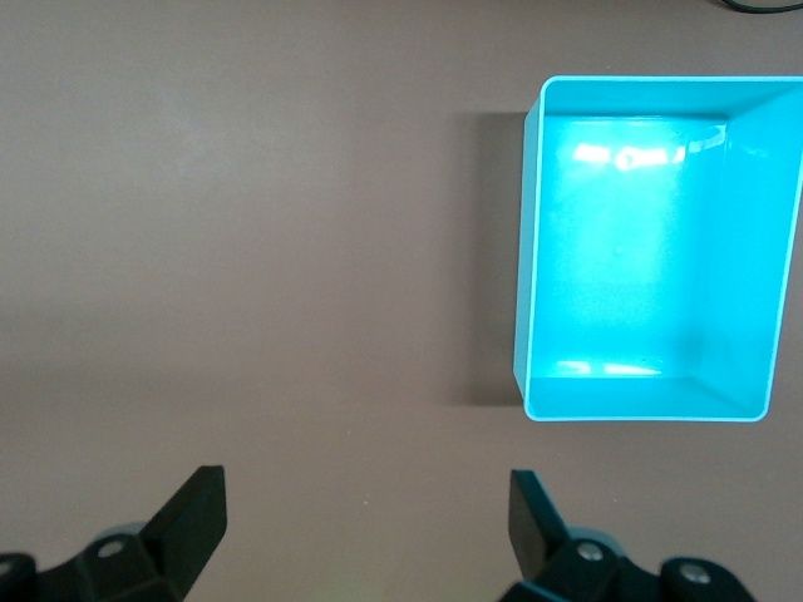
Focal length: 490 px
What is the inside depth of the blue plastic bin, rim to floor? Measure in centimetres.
9.8

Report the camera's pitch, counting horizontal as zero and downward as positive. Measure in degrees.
80

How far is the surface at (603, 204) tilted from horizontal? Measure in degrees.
0

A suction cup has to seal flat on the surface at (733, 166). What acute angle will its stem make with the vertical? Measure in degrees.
85

